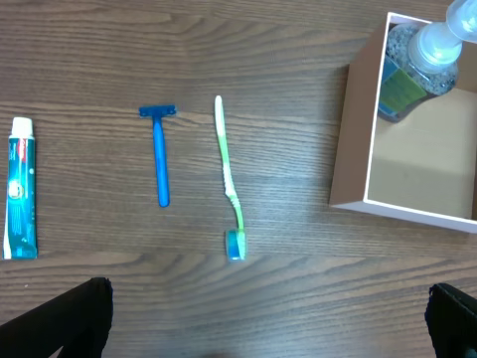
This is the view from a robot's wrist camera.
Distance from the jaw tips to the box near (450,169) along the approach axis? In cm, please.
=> 30.2 cm.
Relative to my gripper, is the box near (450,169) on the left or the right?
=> Right.
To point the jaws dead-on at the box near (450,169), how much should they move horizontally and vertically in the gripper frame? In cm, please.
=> Right by 22.8 cm, then down by 9.5 cm.
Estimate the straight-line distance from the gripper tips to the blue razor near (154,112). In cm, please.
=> 31.9 cm.
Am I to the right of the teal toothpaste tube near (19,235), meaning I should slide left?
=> Yes.
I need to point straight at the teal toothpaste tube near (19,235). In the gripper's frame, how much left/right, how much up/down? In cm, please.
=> Left by 25.8 cm, then down by 12.3 cm.
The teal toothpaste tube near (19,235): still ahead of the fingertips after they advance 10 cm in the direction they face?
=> Yes.
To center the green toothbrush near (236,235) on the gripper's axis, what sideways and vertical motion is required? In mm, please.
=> Left by 38 mm, then down by 138 mm.
